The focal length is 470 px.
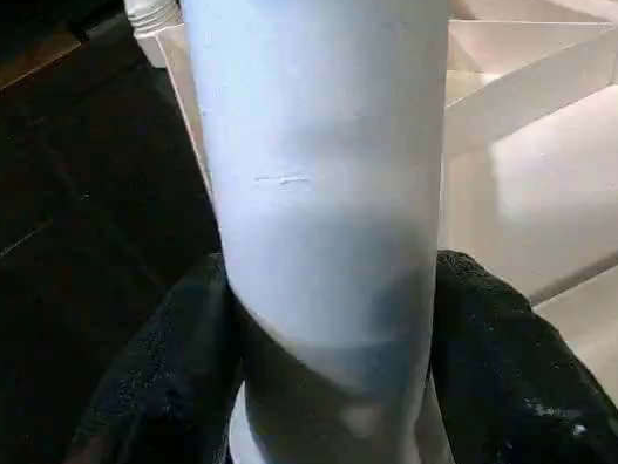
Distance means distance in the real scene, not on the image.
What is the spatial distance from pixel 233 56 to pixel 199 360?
0.147 feet

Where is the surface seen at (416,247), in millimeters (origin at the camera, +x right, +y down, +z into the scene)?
(17, 3, 75)

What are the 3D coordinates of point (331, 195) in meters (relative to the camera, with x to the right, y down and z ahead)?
(0.003, -0.005, 0.067)

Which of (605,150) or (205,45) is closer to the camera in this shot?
(205,45)

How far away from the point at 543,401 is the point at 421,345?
24 millimetres

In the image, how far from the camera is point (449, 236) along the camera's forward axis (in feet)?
0.724

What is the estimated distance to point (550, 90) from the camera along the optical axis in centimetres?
25.2

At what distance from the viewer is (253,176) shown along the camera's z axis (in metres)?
0.069

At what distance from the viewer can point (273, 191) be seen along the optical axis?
0.068 meters

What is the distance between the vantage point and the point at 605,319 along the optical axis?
17.0 centimetres

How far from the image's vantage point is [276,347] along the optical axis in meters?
0.079

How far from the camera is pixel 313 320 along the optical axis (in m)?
0.075

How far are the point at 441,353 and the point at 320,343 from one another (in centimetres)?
2.3

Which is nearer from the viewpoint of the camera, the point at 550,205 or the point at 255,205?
the point at 255,205

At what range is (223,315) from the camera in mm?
80

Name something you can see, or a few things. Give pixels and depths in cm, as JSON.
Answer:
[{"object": "leg", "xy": [320, 183], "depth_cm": 6.6}]

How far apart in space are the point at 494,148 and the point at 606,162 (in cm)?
5.3
